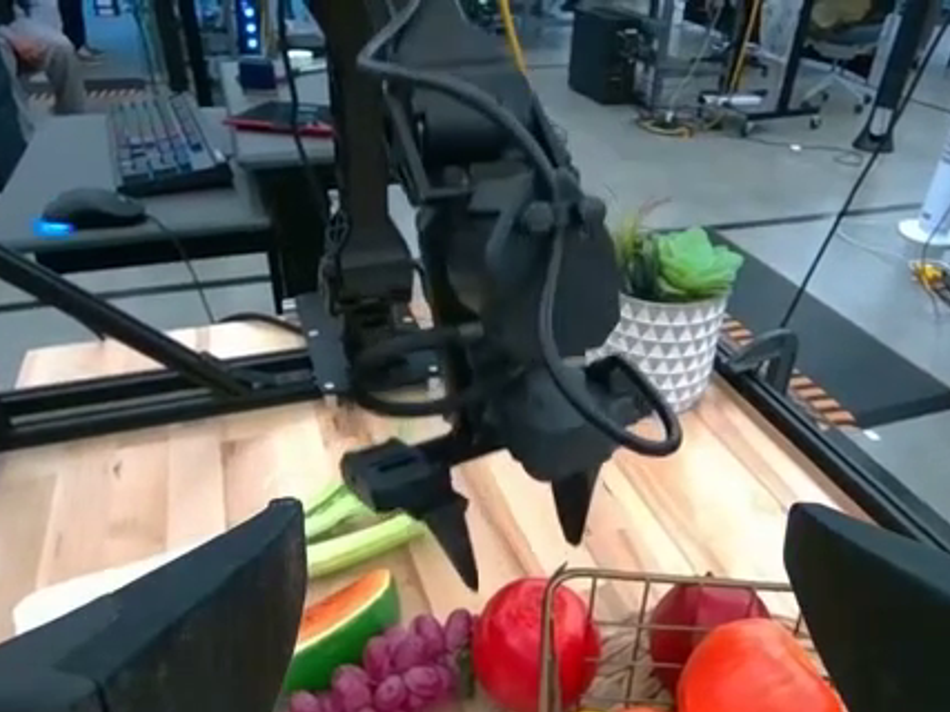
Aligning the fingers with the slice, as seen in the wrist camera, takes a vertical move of 23.6 cm down.
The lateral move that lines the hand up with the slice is 9.7 cm left.
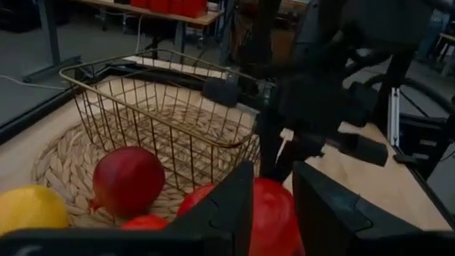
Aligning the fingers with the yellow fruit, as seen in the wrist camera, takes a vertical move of 10.9 cm down.
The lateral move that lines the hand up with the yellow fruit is 22.1 cm left.
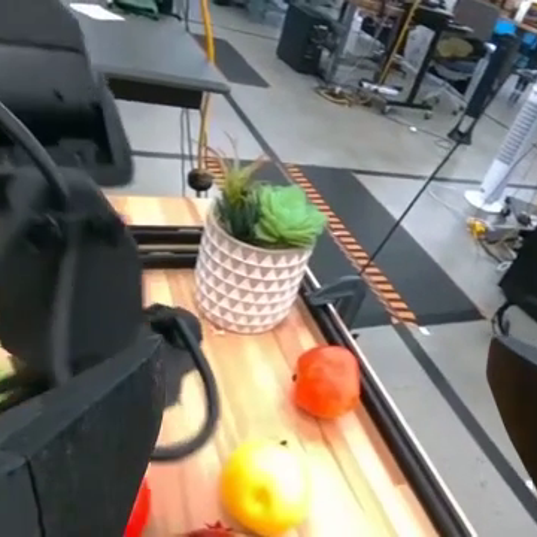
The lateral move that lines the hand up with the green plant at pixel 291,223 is 1.0 cm left.
